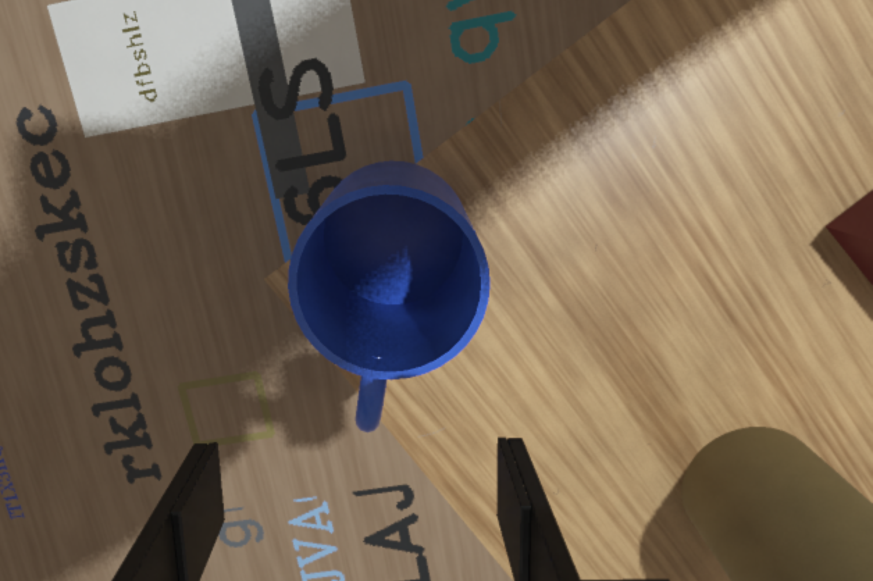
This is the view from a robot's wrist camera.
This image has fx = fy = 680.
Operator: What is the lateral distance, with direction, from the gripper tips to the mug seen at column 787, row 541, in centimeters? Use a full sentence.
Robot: For the fingers to line up with the mug seen at column 787, row 541, the hand should shift 15.9 cm right.
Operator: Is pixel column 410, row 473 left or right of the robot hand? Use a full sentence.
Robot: To reach pixel column 410, row 473, the hand has to go right.
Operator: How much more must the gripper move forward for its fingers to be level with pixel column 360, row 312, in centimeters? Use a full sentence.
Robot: Ignoring sideways offset, pixel column 360, row 312 is ahead of the fingertips along the tool axis by 13.4 cm.
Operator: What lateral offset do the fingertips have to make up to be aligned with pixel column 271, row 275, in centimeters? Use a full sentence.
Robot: Compared with the fingertips, pixel column 271, row 275 sits off to the side by 4.8 cm left.
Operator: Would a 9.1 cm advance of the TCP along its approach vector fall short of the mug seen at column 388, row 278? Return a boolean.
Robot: True
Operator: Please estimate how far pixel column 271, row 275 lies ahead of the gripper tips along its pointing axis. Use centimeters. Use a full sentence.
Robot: Along the gripper's pointing direction, pixel column 271, row 275 lies ahead of the fingertips by 15.9 cm.
